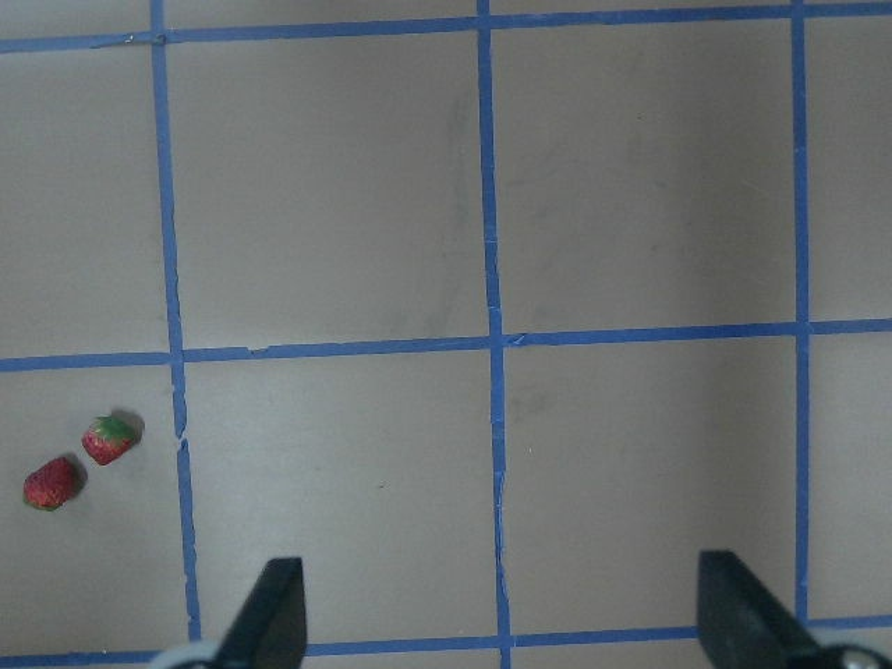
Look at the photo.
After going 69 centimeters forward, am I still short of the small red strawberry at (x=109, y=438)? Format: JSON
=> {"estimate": false}
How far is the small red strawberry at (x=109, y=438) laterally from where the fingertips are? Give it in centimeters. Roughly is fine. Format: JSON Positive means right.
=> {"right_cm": -26}
